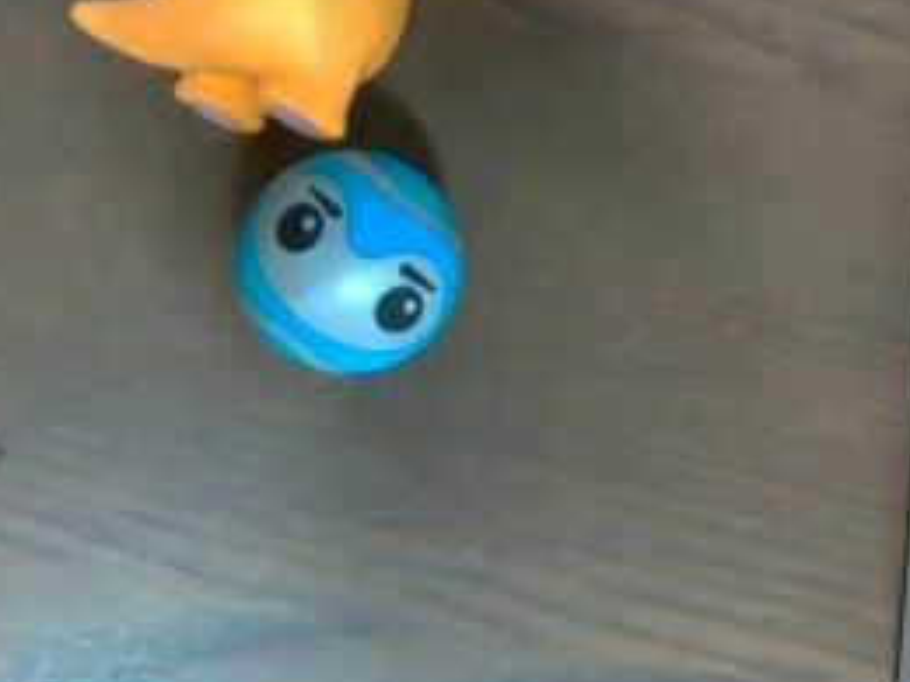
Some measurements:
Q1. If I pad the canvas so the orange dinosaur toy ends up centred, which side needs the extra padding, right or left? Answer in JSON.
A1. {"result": "left"}

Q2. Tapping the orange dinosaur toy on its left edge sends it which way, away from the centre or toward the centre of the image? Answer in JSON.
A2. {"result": "toward the centre"}

